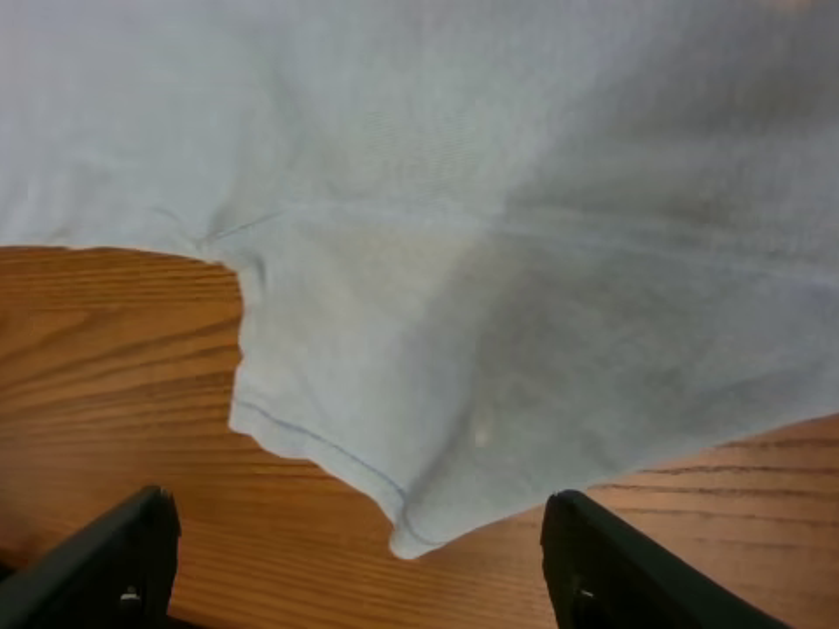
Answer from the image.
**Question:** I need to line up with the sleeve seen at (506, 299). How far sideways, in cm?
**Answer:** Just about 4.6cm to the right.

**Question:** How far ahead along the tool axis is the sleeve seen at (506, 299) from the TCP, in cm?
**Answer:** 9.3cm from the fingertips.

